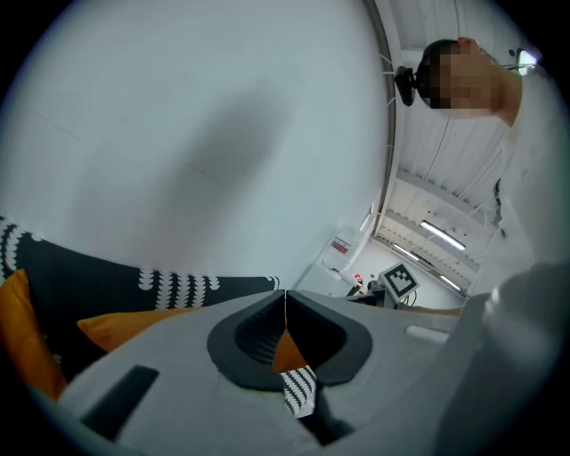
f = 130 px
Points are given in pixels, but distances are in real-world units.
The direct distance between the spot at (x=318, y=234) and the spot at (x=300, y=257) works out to 24 cm.
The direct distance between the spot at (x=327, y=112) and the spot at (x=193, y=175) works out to 67 cm.
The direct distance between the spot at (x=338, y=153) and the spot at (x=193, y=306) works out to 111 cm.
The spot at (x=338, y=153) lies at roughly 77 cm from the camera.
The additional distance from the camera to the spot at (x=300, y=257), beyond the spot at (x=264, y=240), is 40 cm.
